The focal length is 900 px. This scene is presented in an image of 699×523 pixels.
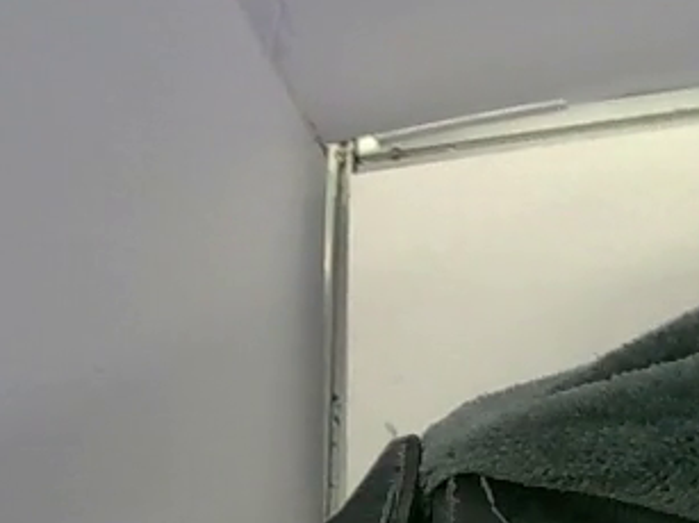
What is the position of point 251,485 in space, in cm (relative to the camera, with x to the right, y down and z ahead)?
(-6.2, 14.3, 57.1)

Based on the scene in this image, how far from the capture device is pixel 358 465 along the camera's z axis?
2.164 ft

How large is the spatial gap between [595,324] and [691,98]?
20.9 cm

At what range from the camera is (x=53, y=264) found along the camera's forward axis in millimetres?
416

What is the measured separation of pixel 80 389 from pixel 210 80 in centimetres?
24.6

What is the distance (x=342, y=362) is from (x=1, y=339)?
35.8 centimetres

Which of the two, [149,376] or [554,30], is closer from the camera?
[149,376]

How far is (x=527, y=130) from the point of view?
74.7 cm

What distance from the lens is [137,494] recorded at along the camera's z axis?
451 mm

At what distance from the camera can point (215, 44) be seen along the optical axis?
0.61 metres

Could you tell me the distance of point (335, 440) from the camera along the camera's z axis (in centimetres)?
67.7

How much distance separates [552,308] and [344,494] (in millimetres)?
209

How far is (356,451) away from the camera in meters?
0.67

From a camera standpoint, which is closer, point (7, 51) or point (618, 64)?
point (7, 51)

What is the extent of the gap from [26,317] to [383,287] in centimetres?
36.9

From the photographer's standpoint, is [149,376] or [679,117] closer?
[149,376]

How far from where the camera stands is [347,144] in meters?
0.78

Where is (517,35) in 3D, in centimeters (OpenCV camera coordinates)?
(12.5, -16.6, 66.9)

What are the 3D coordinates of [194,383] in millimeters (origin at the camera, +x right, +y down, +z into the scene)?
(-87, 70, 522)

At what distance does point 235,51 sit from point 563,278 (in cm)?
28.7

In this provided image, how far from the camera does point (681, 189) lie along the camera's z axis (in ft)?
2.23
